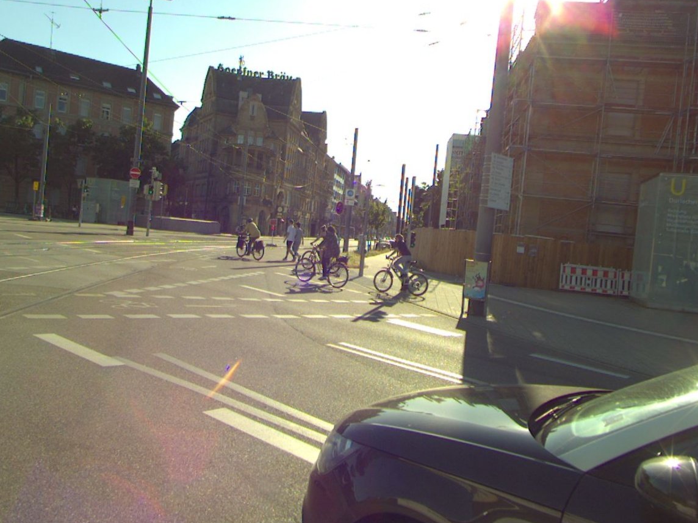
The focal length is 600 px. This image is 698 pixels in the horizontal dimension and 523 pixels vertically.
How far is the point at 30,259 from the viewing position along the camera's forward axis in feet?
49.6

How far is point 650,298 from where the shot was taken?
64.4 ft

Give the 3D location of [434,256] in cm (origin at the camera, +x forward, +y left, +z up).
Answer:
(2899, -403, 25)

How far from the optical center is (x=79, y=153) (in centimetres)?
7196

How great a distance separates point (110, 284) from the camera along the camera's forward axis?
11799 millimetres

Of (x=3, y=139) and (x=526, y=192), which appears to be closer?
(x=526, y=192)

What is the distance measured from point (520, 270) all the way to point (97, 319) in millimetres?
19750

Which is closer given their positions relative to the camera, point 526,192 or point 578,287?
point 578,287

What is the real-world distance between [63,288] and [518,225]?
81.5 feet

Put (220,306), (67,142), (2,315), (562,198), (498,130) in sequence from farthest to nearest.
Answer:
1. (67,142)
2. (562,198)
3. (498,130)
4. (220,306)
5. (2,315)

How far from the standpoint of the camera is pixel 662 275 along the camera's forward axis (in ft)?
64.0

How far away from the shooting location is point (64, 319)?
25.4 feet

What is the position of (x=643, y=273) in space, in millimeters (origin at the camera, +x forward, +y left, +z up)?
(20632, -9751, -387)

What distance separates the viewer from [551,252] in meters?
24.6

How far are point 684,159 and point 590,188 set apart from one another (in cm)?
374

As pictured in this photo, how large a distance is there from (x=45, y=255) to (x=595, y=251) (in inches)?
786

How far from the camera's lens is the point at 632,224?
2800 cm

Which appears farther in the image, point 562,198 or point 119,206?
point 119,206

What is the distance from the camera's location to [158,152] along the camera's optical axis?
7017cm

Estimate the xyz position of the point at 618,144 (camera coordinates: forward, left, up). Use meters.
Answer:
(27.79, -12.15, 5.11)

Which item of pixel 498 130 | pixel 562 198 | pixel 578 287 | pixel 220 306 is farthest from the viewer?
pixel 562 198

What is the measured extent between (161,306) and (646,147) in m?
24.9

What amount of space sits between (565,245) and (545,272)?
50.9 inches
